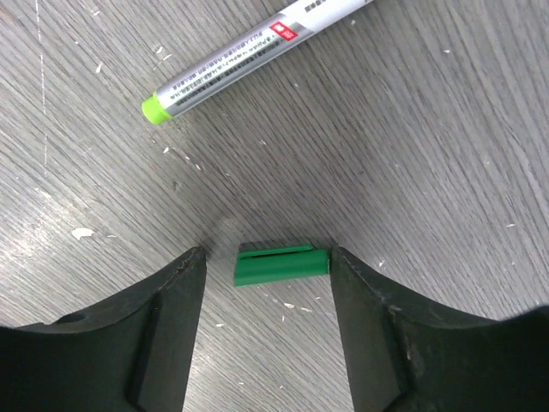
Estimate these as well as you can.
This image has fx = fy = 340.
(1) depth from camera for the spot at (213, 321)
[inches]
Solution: 7 inches
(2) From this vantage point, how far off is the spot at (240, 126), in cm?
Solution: 12 centimetres
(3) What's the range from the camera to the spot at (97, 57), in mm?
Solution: 111 millimetres
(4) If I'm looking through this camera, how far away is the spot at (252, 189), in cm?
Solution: 13 centimetres
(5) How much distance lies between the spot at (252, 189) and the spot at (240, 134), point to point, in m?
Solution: 0.02 metres
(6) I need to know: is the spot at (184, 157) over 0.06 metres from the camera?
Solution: yes
